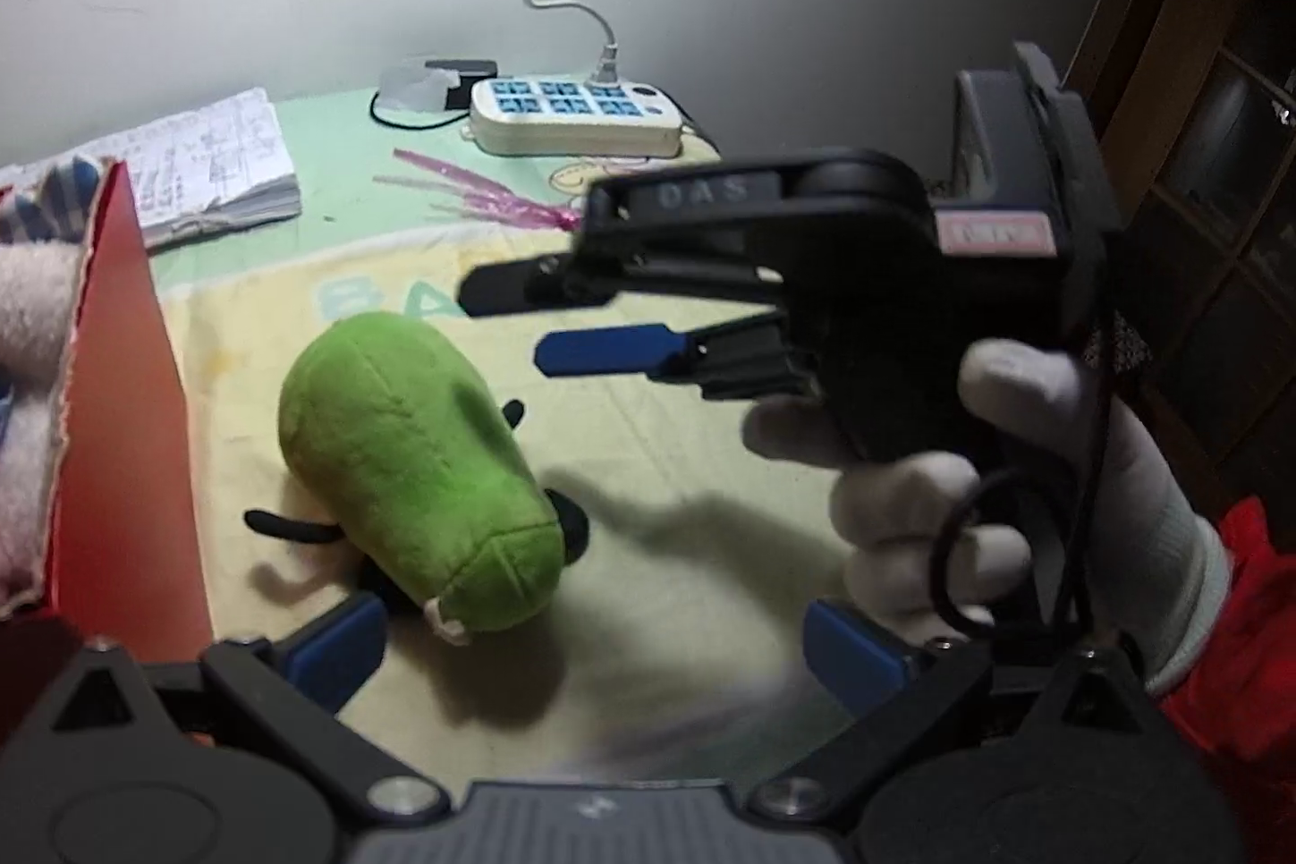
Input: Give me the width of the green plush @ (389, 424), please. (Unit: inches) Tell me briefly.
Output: To fit around the green plush @ (389, 424), the fingers should spread 2.7 inches.
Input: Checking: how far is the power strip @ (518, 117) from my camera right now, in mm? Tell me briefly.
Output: The distance between the lens and the power strip @ (518, 117) is 462 millimeters.
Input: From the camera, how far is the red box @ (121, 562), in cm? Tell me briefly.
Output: The estimated depth of the red box @ (121, 562) from the camera is 13.2 centimeters.
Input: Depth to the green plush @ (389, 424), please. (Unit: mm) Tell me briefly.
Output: The green plush @ (389, 424) sits 208 millimeters from the camera.
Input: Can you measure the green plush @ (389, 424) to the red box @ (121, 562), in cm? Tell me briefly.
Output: The 3D distance between the green plush @ (389, 424) and the red box @ (121, 562) comes to 9.8 centimeters.
